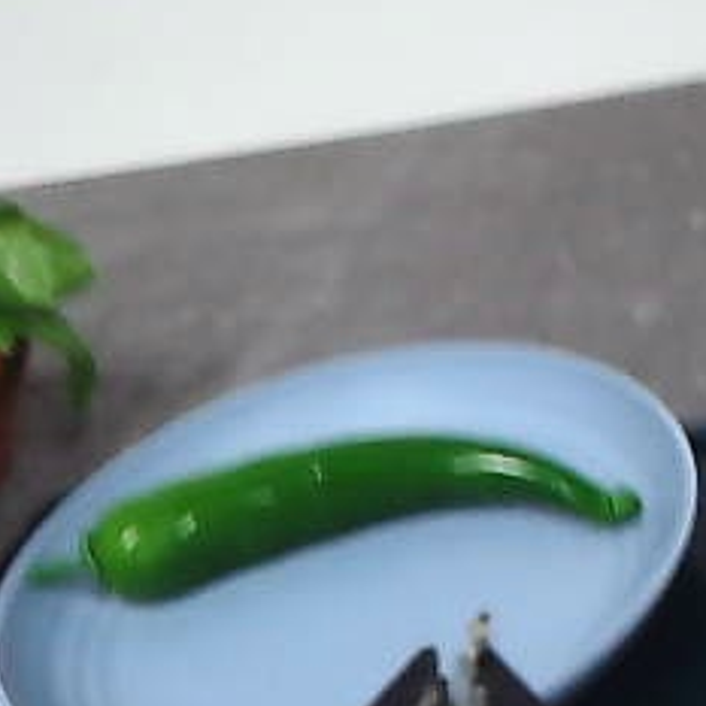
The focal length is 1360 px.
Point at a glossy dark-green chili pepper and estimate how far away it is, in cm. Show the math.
Pixel: (325, 507)
Edges: (82, 547), (569, 469)
Size in pixels = sqrt((569 - 82)^2 + (547 - 469)^2) = 493 px
True size: about 14.4 cm
Distance = focal length * true size / size in pixels = 1360 * 14.4 / 493 = 39.7 cm
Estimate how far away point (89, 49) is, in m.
0.78
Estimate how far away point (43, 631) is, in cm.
39.2
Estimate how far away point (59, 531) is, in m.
0.42
